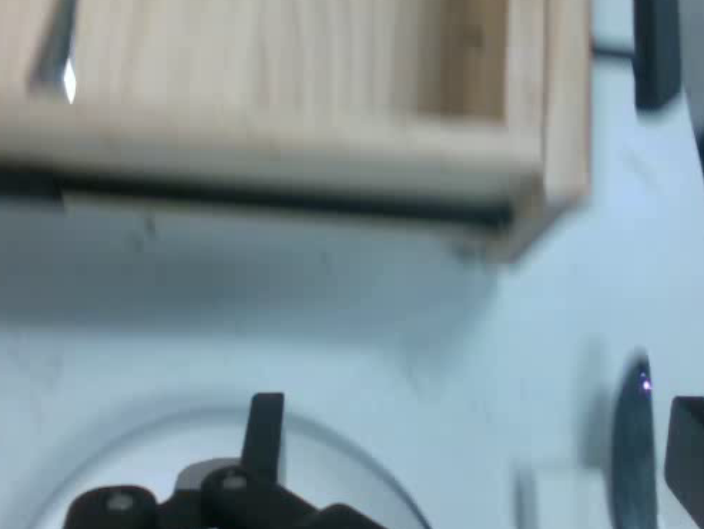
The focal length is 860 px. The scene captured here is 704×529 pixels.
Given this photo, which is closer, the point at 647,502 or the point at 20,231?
the point at 647,502

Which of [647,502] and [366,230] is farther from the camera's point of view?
[366,230]

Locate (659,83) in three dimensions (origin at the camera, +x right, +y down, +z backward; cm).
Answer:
(15.0, -8.9, -42.9)

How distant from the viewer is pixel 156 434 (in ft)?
1.20

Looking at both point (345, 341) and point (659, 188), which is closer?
point (345, 341)

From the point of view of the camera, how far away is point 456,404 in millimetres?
384

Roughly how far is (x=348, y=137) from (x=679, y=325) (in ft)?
0.65

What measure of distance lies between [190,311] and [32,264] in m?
0.07

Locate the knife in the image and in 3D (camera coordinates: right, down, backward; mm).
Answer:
(633, 481), at (116, 90, -362)

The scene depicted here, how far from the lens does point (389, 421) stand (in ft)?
1.24

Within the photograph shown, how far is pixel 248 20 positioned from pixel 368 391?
0.20 m

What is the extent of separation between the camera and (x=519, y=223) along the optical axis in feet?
1.12

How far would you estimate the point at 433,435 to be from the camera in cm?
37.9

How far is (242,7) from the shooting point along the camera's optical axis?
17.22 inches

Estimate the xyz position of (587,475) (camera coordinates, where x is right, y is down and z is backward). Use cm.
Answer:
(10.0, 9.0, -37.1)

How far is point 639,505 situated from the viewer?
0.36m

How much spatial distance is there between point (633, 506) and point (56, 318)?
0.26 m

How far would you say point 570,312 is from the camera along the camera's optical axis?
401 mm
